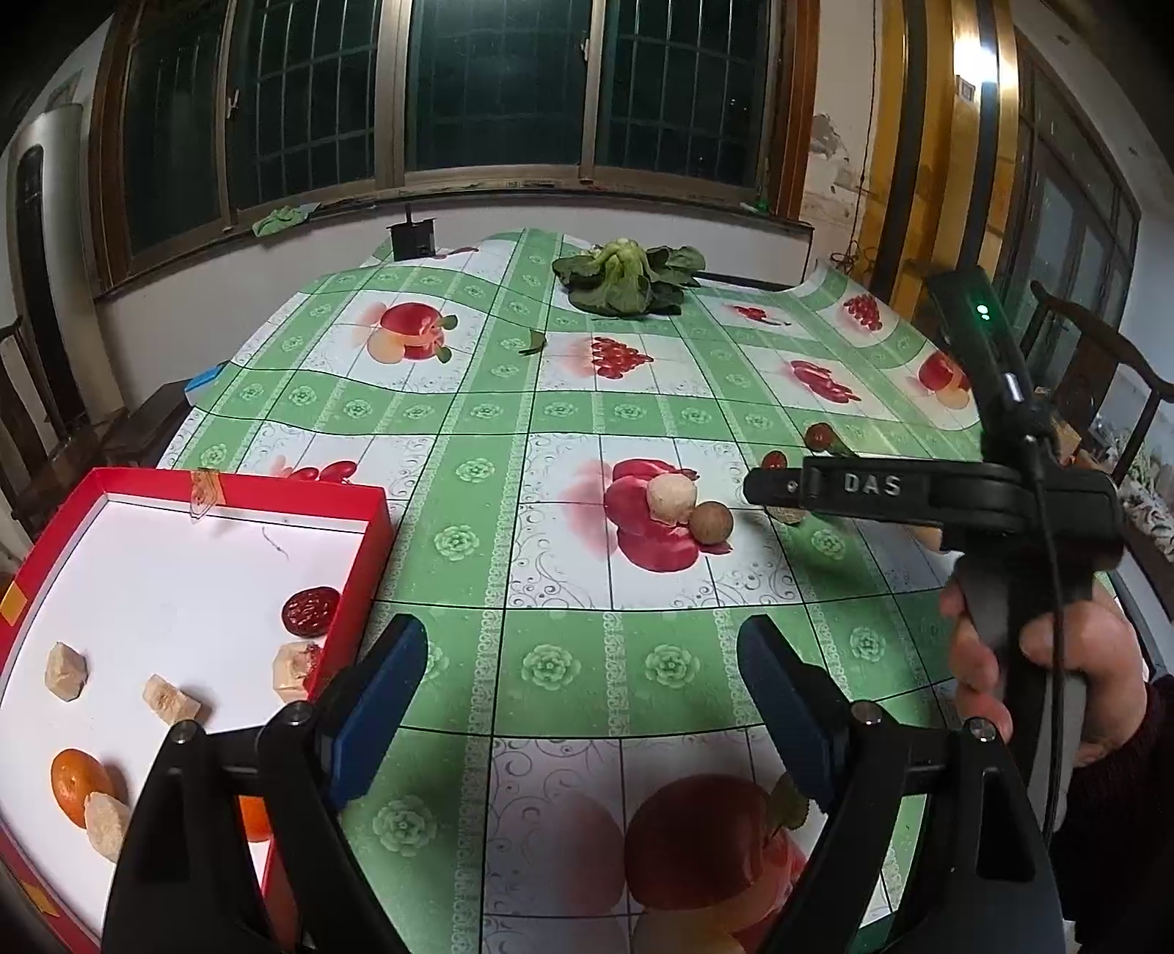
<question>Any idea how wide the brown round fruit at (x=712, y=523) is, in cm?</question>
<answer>Just about 2.2cm.</answer>
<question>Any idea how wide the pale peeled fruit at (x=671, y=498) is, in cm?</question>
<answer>Just about 2.5cm.</answer>
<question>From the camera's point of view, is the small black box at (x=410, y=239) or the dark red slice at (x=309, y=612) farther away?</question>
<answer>That would be the small black box.</answer>
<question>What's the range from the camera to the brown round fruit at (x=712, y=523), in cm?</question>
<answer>21.1cm.</answer>
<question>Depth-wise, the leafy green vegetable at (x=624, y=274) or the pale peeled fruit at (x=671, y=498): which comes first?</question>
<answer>The pale peeled fruit, by the look of it.</answer>
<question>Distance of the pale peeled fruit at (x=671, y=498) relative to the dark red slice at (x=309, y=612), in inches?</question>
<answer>Looks like 6.9in.</answer>
